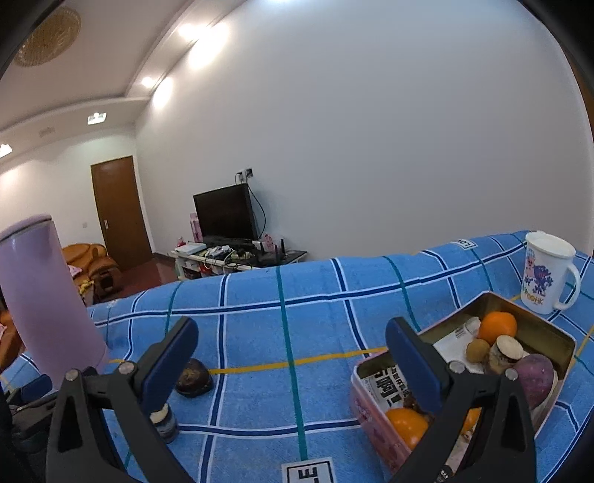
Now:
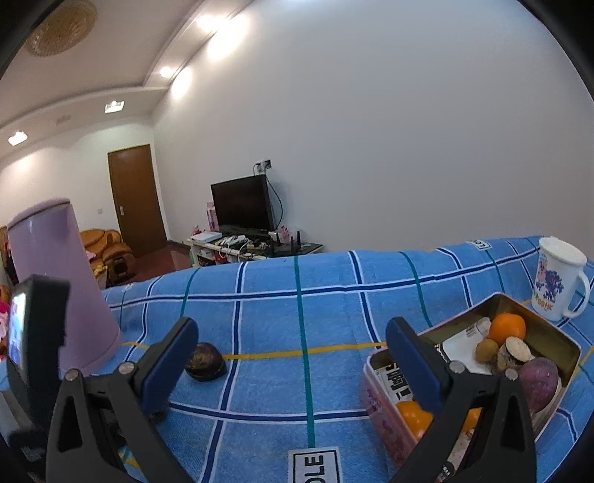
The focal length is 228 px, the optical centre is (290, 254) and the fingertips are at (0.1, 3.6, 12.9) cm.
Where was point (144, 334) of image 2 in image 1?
[131, 350]
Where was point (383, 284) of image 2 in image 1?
[367, 290]
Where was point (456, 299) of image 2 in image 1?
[443, 300]
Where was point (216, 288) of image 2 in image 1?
[199, 301]
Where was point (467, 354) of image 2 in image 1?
[458, 355]
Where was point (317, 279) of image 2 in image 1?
[300, 288]
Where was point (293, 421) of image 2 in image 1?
[284, 434]
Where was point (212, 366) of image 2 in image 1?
[198, 382]
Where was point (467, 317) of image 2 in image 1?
[456, 318]
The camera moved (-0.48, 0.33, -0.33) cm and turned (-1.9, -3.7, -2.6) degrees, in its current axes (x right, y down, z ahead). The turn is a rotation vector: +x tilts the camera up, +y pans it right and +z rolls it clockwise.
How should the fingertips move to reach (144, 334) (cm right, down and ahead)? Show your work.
Match in image 1: (131, 350)
Lens distortion: too large to triangulate
Depth ≈ 26.7 cm
Right of the camera ≈ -21.1 cm
Down from the camera ≈ 11.5 cm
Offset = (right, down, depth) - fingertips = (-21.1, 11.5, 26.7) - (0.1, 3.6, 12.9) = (-21.2, 7.9, 13.8) cm
Between the fingers? no
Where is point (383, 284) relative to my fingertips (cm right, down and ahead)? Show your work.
Match in image 1: (367, 290)
Lens distortion: small
With the camera's turn undone = (367, 290) rotated by (1.9, 3.7, 2.6) degrees = (382, 287)
Shift in y = 287 - 284 = 3 px, too small to triangulate
Depth ≈ 26.6 cm
Right of the camera ≈ 11.6 cm
Down from the camera ≈ 3.8 cm
Offset = (right, down, depth) - fingertips = (11.6, 3.8, 26.6) - (0.1, 3.6, 12.9) = (11.5, 0.2, 13.7) cm
Between the fingers? no
